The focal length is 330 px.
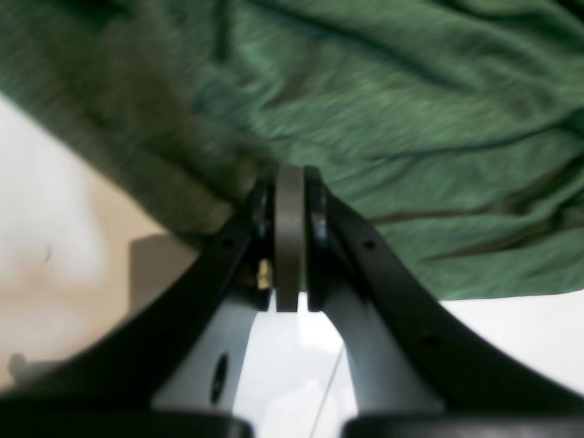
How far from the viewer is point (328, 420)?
0.171m

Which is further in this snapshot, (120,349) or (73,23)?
(73,23)

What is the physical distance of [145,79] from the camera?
129 mm

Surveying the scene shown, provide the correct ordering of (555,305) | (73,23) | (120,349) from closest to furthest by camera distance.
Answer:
(120,349)
(73,23)
(555,305)

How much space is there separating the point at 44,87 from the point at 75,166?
0.030 meters

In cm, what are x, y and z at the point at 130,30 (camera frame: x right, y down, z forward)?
(-6.1, -7.1, 12.7)

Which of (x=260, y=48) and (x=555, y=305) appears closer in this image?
(x=260, y=48)

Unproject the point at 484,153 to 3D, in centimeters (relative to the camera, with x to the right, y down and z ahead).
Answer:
(9.3, -3.2, 16.0)

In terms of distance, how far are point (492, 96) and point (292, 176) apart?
11.9cm

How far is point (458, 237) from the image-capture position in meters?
0.161

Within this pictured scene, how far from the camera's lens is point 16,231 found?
13.1 cm

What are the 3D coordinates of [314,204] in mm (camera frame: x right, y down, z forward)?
(6, -4, 93)

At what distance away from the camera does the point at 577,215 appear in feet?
0.558

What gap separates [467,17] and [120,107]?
15.2cm

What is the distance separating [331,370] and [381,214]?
82 mm

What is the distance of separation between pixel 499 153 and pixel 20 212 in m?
0.211

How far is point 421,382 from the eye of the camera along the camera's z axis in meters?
0.050

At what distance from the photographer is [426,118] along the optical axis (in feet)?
0.478

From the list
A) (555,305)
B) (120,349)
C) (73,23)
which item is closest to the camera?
(120,349)

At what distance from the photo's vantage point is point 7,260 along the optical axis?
13.3 centimetres

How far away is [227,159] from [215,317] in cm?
8.8

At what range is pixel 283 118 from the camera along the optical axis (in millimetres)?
137
